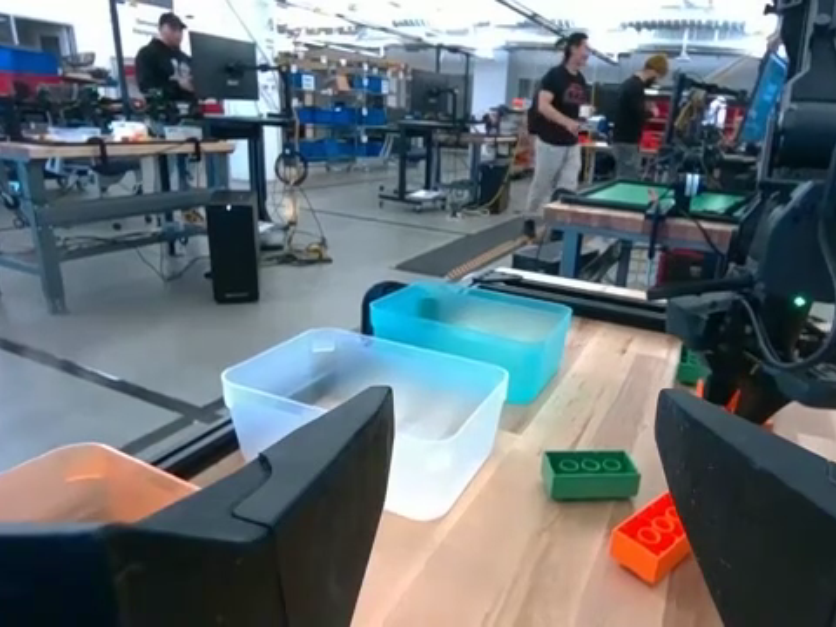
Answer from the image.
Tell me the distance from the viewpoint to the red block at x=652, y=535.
33.7 centimetres

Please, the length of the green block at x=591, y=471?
6.8 centimetres

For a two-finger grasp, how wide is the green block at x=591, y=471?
3.6 centimetres

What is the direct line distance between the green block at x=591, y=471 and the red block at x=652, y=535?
6.8 centimetres

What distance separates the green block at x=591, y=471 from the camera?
39.5 centimetres

